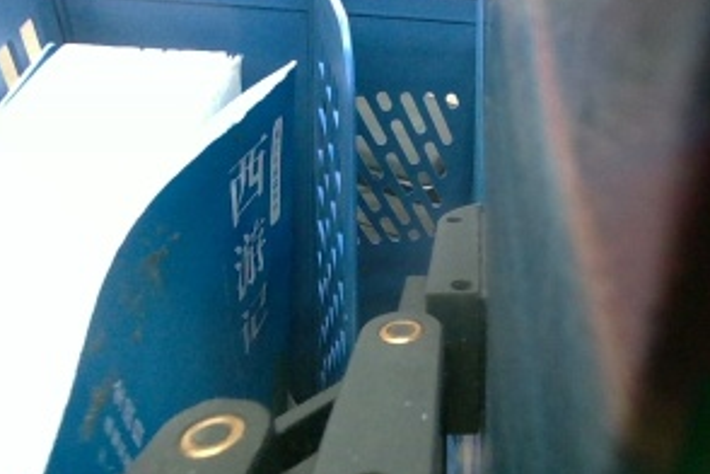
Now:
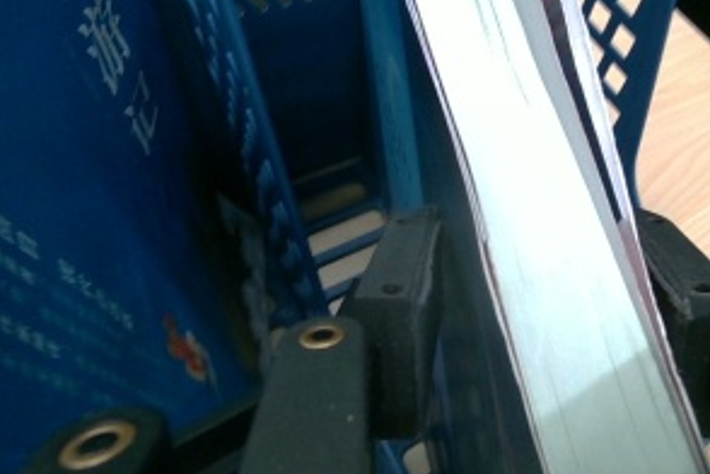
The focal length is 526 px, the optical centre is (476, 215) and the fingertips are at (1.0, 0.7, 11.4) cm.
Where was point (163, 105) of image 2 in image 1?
[271, 312]
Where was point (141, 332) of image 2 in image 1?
out of view
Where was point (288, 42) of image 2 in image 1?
[388, 268]
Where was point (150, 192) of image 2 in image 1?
[233, 389]
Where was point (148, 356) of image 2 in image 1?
out of view
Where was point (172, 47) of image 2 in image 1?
[294, 264]
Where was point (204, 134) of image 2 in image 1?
[294, 338]
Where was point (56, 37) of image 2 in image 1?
[218, 254]
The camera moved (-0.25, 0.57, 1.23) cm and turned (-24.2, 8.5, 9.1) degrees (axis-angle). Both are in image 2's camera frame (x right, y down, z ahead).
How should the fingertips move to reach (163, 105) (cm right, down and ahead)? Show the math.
In image 1: (271, 312)
Lens distortion: small
Corrected for the turn = (271, 312) rotated by (24.2, -8.5, -9.1) degrees = (176, 126)
Parallax in y = 126 - 105 = 21 px
Pixels from centre = 126 - 215 = -89 px
Depth = (focal length * move down - pixels from centre * move ahead) / parallax = (526 * 0.57 - (-89) * 1.23) / 21 = (299.82 - (-109.47)) / 21 = 409.29 / 21 = 19.5 cm
Right of the camera = (x - centre x) * depth / focal length = (163 - 476) * 19.5 / 526 = -11.6 cm
Down from the camera = (y - centre y) * depth / focal length = (105 - 215) * 19.5 / 526 = -4.1 cm
From the fingertips = (right, down, depth) - fingertips = (-11.6, -4.1, 19.5) - (1.0, 0.7, 11.4) = (-12.6, -4.8, 8.1) cm
Would closing now pinch that exact spot? no
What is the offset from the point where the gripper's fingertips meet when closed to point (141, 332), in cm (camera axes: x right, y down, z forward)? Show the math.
In image 1: out of view, so can't triangulate
Depth: about 12.9 cm
Right of the camera = (x - centre x) * depth / focal length = (141 - 476) * 12.9 / 526 = -8.2 cm
Down from the camera = (y - centre y) * depth / focal length = (332 - 215) * 12.9 / 526 = 2.9 cm
From the fingertips = (right, down, depth) - fingertips = (-8.2, 2.9, 12.9) - (1.0, 0.7, 11.4) = (-9.2, 2.2, 1.5) cm
Would closing now pinch that exact spot? no
